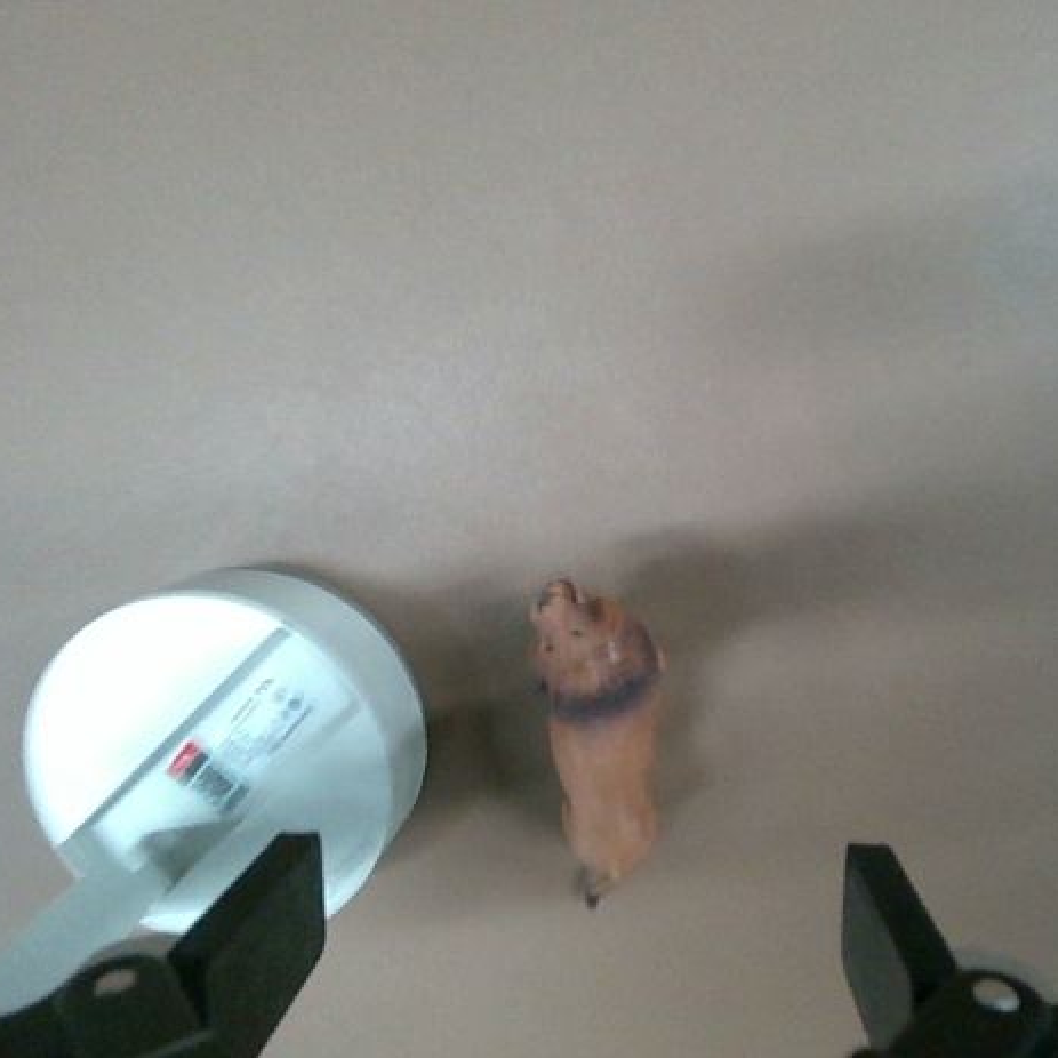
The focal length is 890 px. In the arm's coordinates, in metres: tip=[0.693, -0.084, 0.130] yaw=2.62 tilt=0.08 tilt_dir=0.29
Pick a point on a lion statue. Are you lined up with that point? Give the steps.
Lion statue: at (599, 743)
Where the gripper would land: (616, 753)
Gap right in the picture ≈ -0.004 m
Gap up in the picture ≈ 0.003 m
Picture right, in the arm's axes = (cos(yaw), sin(yaw)) = (cos(2.62), sin(2.62)) = (-0.867, 0.498)
Picture up, in the arm's axes = (-sin(yaw), cos(yaw)) = (-0.498, -0.867)
Move = gap right × picture right + gap up × picture up = -0.004 × (-0.867, 0.498) + 0.003 × (-0.498, -0.867) = (0.002, -0.005) m
New position = tip + move = (0.693, -0.084) + (0.002, -0.005) = (0.695, -0.089) m
Length of the move = √(0.002² + (-0.005)²) = 0.005 m
Lined up (within 0.02 m)? 0.005 < 0.02, so yes
